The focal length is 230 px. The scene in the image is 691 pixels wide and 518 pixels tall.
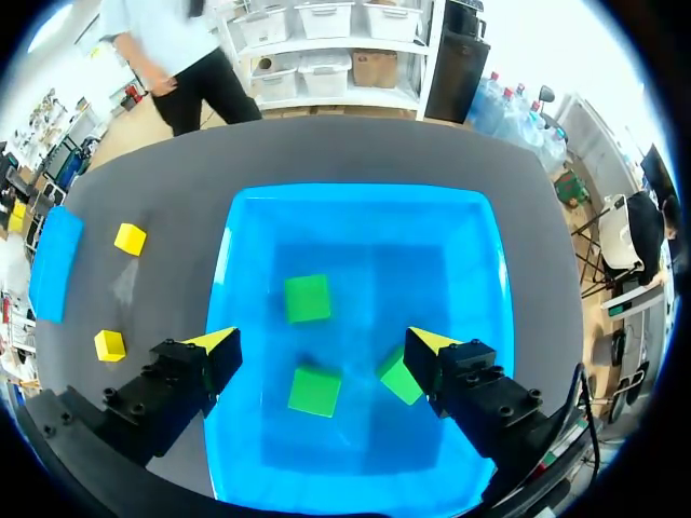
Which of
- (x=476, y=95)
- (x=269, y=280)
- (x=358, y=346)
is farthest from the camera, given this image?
(x=476, y=95)

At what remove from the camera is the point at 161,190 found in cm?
24.7

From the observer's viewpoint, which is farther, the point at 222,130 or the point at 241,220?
the point at 222,130

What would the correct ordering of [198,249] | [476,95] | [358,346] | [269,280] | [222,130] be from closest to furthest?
[358,346] < [269,280] < [198,249] < [222,130] < [476,95]

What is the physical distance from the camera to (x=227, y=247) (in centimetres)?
13.0

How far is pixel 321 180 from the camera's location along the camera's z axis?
0.733 feet

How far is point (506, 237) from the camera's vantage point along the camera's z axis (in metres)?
0.186

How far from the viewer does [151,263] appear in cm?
20.6

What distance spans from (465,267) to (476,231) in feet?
0.094

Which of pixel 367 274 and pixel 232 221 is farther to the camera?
pixel 367 274

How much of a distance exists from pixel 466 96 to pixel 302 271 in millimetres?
1548

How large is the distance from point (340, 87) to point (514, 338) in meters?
1.397

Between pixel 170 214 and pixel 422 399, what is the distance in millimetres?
329

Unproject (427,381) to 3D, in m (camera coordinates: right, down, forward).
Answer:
(0.043, 0.059, 0.085)

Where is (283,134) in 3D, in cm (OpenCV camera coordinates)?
(-6.2, -14.9, 25.7)

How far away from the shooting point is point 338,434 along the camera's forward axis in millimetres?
137

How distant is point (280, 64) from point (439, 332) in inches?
55.09

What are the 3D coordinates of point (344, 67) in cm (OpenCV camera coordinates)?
(6.9, -100.4, 93.8)

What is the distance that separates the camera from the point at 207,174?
0.245m

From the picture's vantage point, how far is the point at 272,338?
0.167m

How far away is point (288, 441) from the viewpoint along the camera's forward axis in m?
0.135

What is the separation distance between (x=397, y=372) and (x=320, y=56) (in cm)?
154.5

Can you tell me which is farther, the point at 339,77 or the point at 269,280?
the point at 339,77
